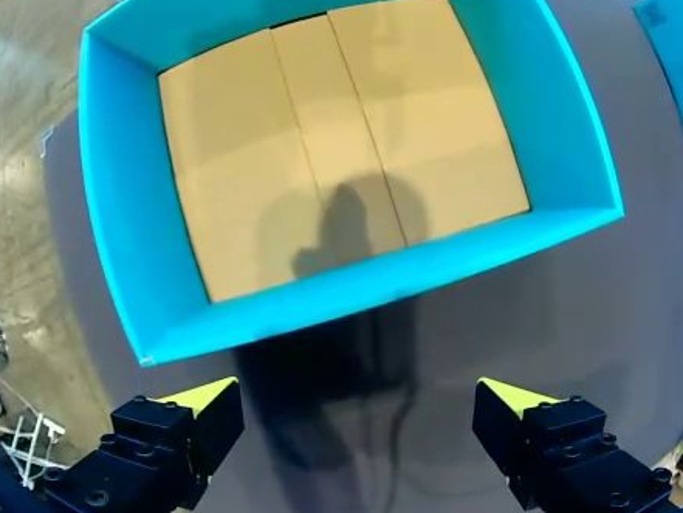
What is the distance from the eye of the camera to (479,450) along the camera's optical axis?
1.129 ft

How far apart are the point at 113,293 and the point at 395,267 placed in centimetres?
20.8

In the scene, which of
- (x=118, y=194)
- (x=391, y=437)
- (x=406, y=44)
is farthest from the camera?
(x=391, y=437)

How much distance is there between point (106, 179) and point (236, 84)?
0.574 feet

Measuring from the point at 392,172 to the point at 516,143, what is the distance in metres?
0.138

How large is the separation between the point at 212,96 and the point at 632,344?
64.1 centimetres

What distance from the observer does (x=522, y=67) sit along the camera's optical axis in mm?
226

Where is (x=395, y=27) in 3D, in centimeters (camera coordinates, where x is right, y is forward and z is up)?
(5.5, 29.1, 25.1)

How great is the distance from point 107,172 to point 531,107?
365 mm

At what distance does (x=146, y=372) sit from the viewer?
13.49 inches

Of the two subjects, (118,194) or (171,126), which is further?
(171,126)

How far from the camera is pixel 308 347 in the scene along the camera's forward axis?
333 mm

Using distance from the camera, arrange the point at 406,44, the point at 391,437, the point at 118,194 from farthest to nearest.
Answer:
the point at 391,437 → the point at 406,44 → the point at 118,194

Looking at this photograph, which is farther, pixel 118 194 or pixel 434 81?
pixel 434 81

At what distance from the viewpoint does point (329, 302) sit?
0.199 metres

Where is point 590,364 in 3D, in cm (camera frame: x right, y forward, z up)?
(33.3, 32.9, -14.7)

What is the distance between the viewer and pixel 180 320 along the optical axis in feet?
0.849

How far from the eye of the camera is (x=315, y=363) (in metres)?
0.335

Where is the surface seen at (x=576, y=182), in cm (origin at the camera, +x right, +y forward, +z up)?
(19.4, 21.6, 6.3)

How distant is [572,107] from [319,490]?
0.503m

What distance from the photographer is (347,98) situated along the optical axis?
30.3 cm

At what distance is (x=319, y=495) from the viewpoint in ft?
1.169

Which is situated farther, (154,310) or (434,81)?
(434,81)
